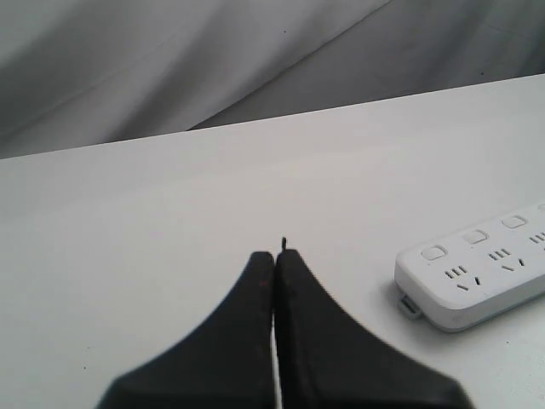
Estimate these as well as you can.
Q: In terms of depth, which comes first from the camera: the surface at (114,59) or the surface at (117,328)?
A: The surface at (117,328)
Q: depth check: the surface at (344,397) vs the surface at (268,25), which is farther
A: The surface at (268,25)
Q: Can you see the power strip?
A: Yes
